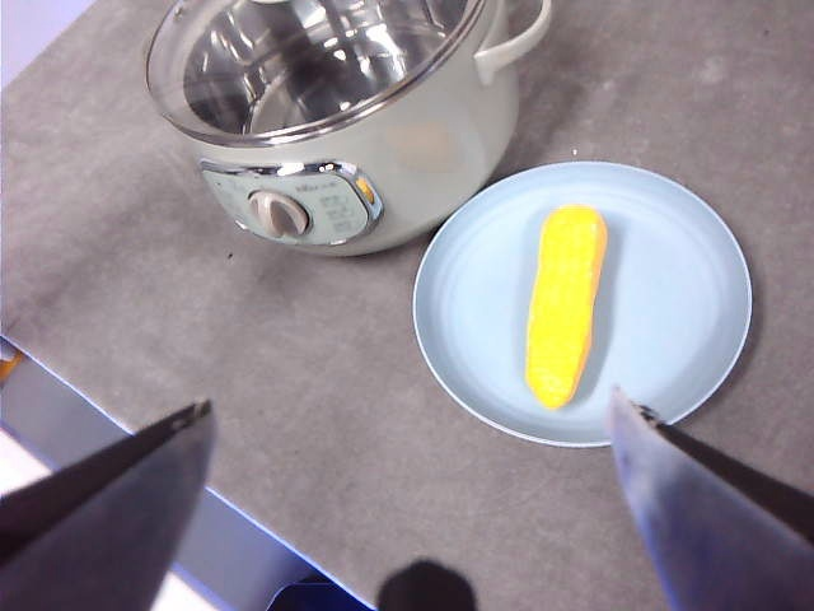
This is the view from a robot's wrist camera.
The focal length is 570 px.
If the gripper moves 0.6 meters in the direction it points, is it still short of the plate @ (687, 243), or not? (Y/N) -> N
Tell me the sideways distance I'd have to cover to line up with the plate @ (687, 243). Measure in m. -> 0.172 to the right
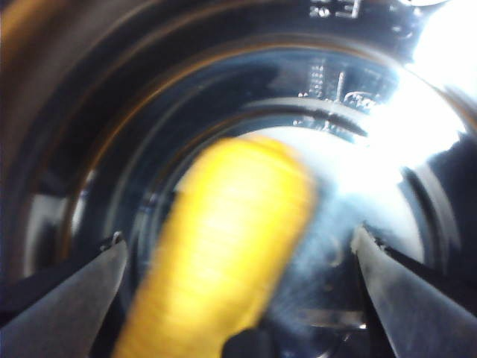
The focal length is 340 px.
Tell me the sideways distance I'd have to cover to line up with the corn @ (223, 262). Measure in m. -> 0.007 to the left
